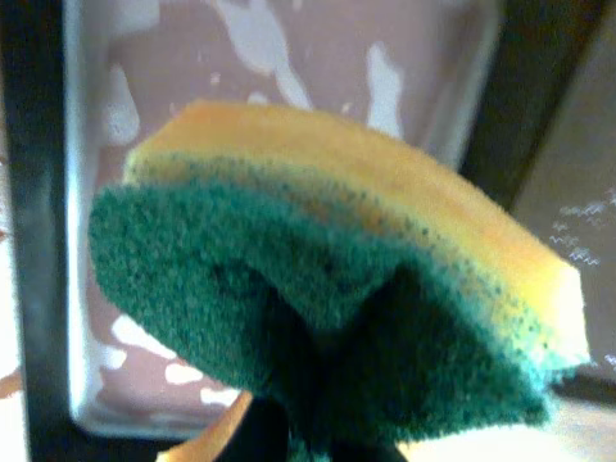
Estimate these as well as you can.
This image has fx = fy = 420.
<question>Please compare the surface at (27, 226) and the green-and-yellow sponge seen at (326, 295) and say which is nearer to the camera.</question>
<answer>The green-and-yellow sponge seen at (326, 295).</answer>
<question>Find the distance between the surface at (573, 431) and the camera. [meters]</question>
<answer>0.282 m.</answer>
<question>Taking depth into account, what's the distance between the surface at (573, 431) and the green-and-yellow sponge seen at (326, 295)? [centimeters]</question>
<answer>30.8 cm.</answer>
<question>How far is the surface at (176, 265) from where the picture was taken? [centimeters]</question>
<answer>7.0 cm.</answer>
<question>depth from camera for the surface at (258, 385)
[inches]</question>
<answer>3.1 in.</answer>
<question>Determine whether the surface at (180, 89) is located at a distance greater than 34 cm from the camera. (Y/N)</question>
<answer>N.</answer>
